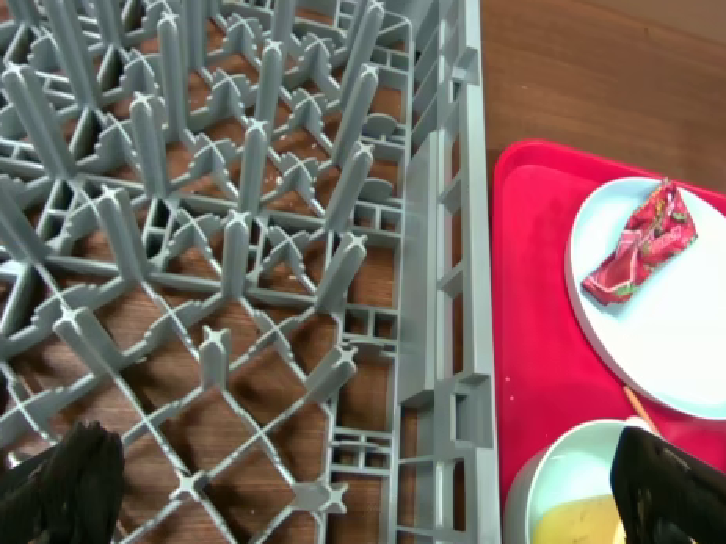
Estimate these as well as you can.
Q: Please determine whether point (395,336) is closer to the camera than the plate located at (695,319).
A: yes
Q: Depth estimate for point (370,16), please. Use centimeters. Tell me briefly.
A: It's about 29.4 centimetres away.
